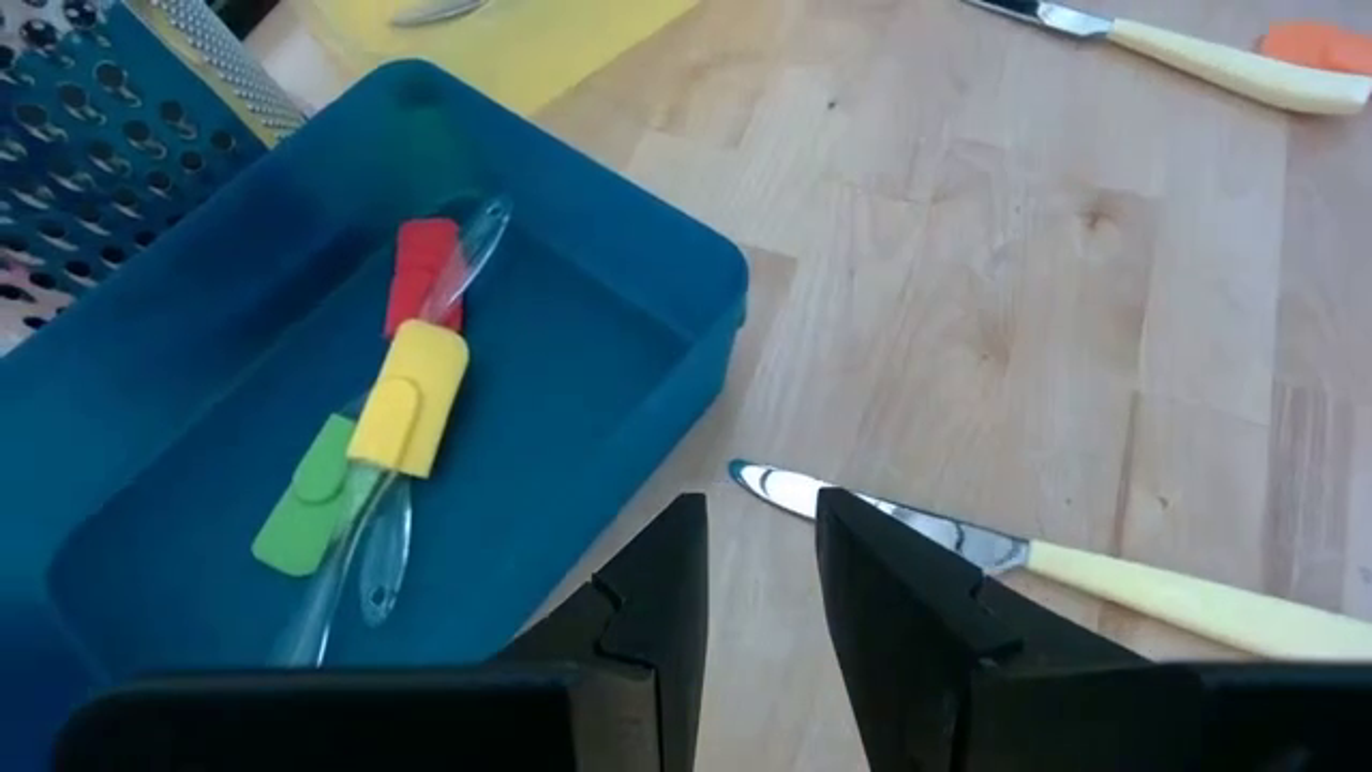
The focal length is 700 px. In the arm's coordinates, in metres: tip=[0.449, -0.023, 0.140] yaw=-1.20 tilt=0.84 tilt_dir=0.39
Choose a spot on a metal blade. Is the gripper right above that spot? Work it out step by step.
Metal blade: at (787, 490)
Spot straight below the gripper: (735, 646)
Offset right in the picture ≈ 0.020 m
Offset up in the picture ≈ 0.054 m
Picture right, in the arm's axes = (cos(yaw), sin(yaw)) = (cos(-1.20), sin(-1.20)) = (0.362, -0.932)
Picture up, in the arm's axes = (-sin(yaw), cos(yaw)) = (0.932, 0.362)
Move = offset right * picture right + offset up * picture up = 0.020 * (0.362, -0.932) + 0.054 * (0.932, 0.362) = (0.058, 0.001) m
Target = tip + move = (0.449, -0.023) + (0.058, 0.001) = (0.507, -0.022) m
Length of the move = sqrt(0.058^2 + 0.001^2) = 0.058 m
Lined up (within 0.02 m)? 0.058 >= 0.02, so no
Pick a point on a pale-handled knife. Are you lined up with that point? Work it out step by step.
Pale-handled knife: at (1265, 625)
Spot straight below the gripper: (735, 646)
Offset right in the picture ≈ 0.166 m
Offset up in the picture ≈ 0.002 m
Picture right, in the arm's axes = (cos(yaw), sin(yaw)) = (cos(-1.20), sin(-1.20)) = (0.362, -0.932)
Picture up, in the arm's axes = (-sin(yaw), cos(yaw)) = (0.932, 0.362)
Move = offset right * picture right + offset up * picture up = 0.166 * (0.362, -0.932) + 0.002 * (0.932, 0.362) = (0.062, -0.154) m
Target = tip + move = (0.449, -0.023) + (0.062, -0.154) = (0.511, -0.177) m
Length of the move = sqrt(0.062^2 + (-0.154)^2) = 0.166 m
Lined up (within 0.02 m)? 0.166 >= 0.02, so no
